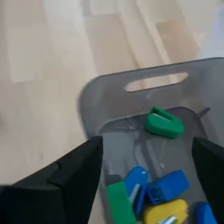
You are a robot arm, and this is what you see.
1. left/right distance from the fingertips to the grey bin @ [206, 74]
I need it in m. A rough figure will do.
Right by 0.06 m
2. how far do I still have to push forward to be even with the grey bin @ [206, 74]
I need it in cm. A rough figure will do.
9 cm
